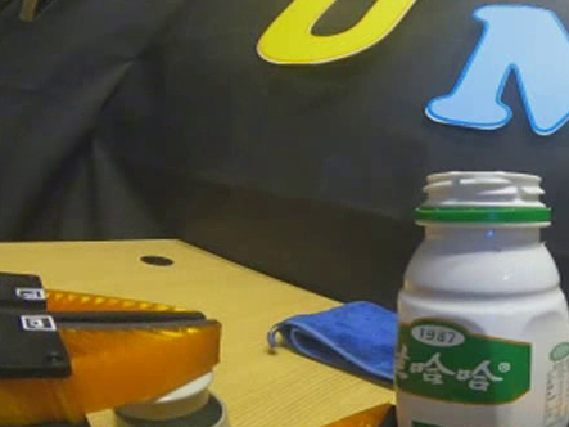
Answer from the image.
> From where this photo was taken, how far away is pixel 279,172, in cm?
63.6 centimeters
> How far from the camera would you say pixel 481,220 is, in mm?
92 millimeters
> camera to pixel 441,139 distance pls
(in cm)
47.6 centimeters
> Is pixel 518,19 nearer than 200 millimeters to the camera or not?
nope
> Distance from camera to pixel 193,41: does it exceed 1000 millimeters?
nope
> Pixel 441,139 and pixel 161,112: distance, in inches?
20.5 inches
